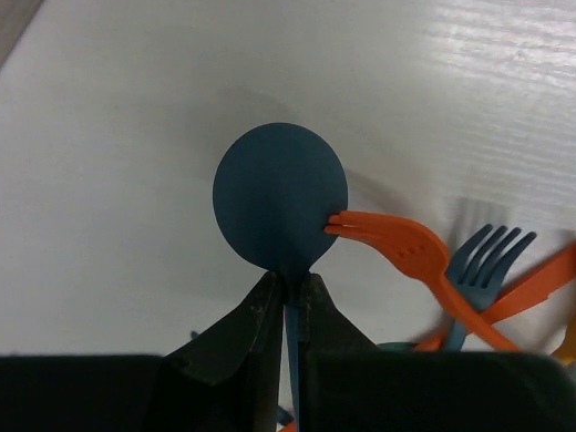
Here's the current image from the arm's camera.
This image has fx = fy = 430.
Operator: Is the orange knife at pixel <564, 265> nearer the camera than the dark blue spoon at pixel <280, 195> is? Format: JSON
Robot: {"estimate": false}
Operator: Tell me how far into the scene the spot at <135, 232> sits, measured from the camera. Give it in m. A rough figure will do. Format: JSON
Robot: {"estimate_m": 0.20}
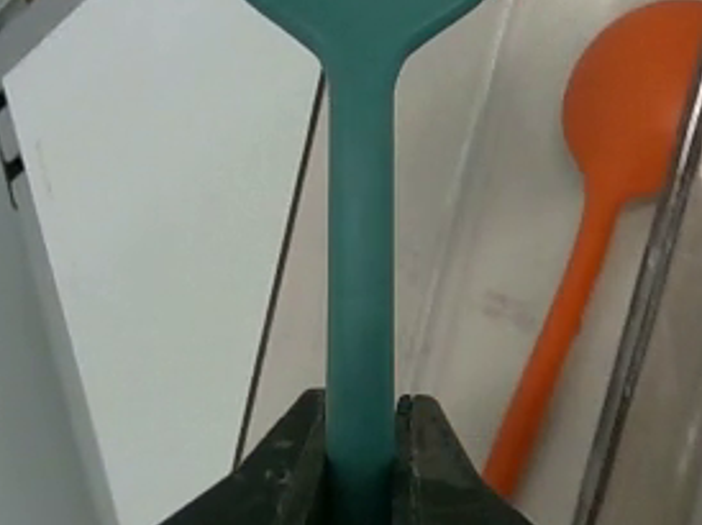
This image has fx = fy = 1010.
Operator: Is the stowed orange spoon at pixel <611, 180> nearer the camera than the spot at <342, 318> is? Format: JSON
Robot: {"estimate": false}
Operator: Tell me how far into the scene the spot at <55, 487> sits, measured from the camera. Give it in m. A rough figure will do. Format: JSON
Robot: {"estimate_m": 0.44}
